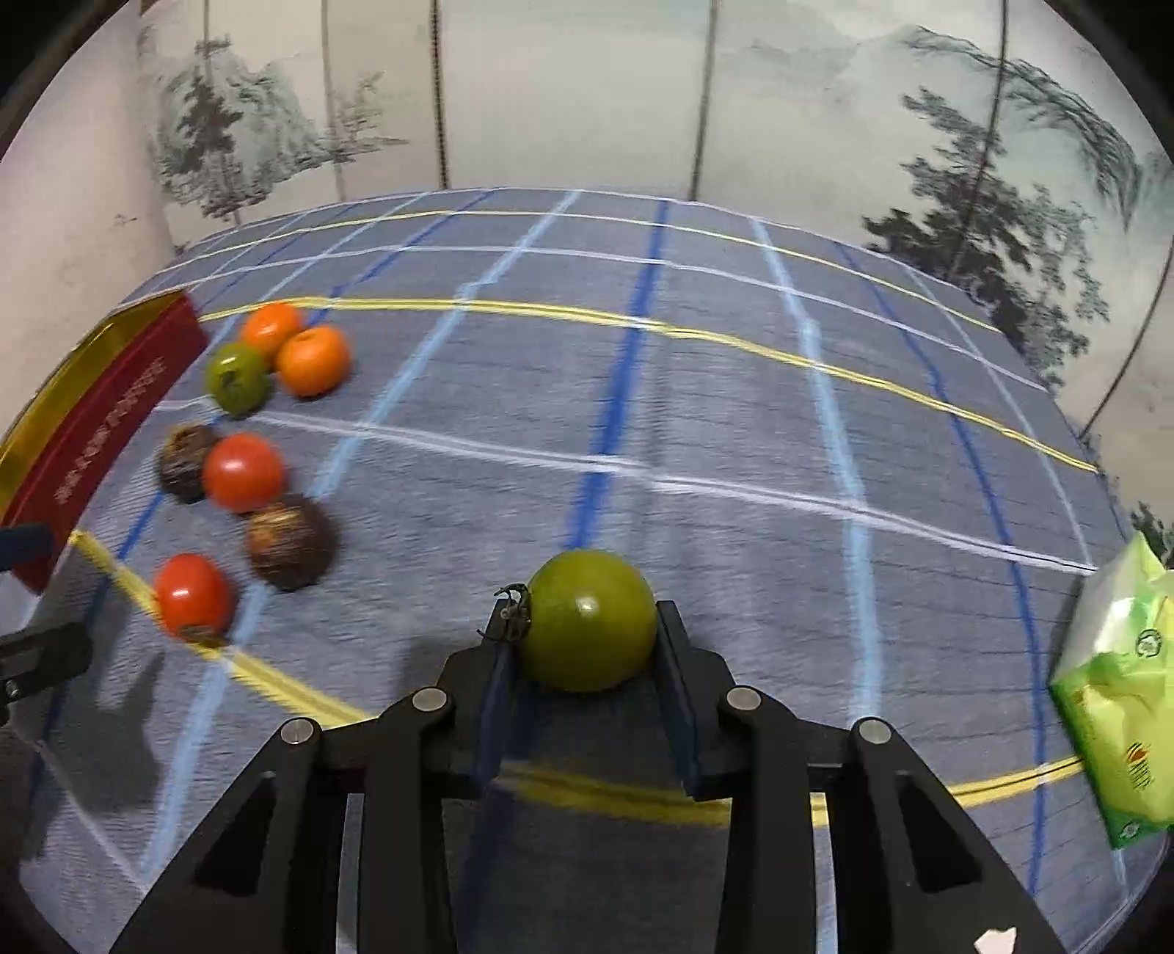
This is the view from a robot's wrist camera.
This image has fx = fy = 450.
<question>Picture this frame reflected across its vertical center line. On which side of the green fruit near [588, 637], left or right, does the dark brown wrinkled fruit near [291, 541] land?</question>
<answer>Right</answer>
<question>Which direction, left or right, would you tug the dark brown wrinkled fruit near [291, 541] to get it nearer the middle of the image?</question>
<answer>Right</answer>
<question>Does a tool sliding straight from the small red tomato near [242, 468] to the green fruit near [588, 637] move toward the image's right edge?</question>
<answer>Yes</answer>
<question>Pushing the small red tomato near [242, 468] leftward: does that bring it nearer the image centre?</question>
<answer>No</answer>
